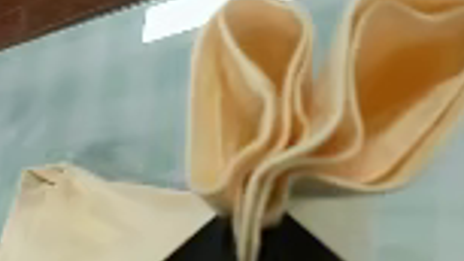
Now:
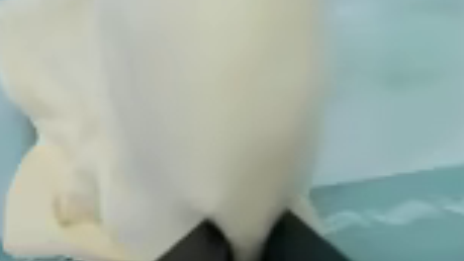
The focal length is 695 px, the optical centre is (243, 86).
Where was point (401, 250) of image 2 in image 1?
out of view
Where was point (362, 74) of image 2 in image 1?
out of view
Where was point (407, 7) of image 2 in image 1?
out of view
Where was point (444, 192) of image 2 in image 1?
out of view
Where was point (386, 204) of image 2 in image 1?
out of view
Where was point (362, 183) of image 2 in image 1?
out of view
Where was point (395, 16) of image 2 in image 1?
out of view
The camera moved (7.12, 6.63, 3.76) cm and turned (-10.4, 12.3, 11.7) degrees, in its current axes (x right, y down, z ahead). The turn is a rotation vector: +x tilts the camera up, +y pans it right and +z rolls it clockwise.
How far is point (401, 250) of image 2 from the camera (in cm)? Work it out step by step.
Same point in image 1: out of view, so can't triangulate
Estimated depth ~ 33.2 cm
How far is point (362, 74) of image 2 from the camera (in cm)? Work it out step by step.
Same point in image 1: out of view, so can't triangulate
Estimated depth ~ 34.0 cm
